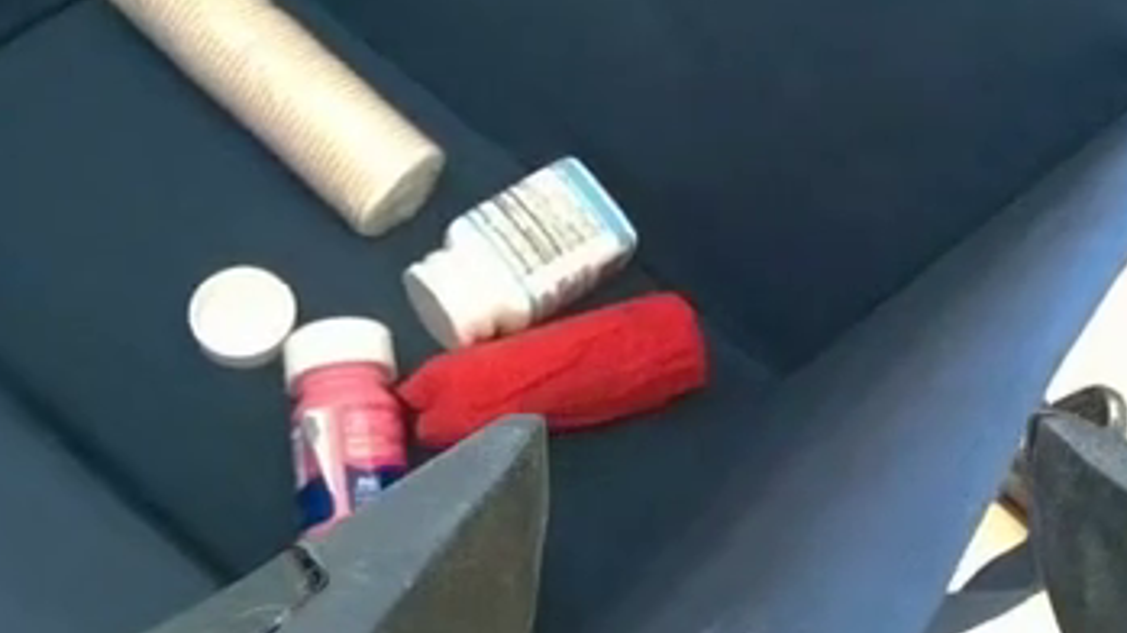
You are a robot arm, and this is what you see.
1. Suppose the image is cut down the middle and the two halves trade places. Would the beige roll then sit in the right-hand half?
yes
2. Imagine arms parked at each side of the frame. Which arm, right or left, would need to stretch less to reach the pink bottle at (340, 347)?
left
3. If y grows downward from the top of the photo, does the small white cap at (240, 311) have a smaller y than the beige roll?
no
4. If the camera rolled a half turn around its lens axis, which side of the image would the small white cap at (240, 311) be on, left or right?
right
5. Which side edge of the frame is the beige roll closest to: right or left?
left
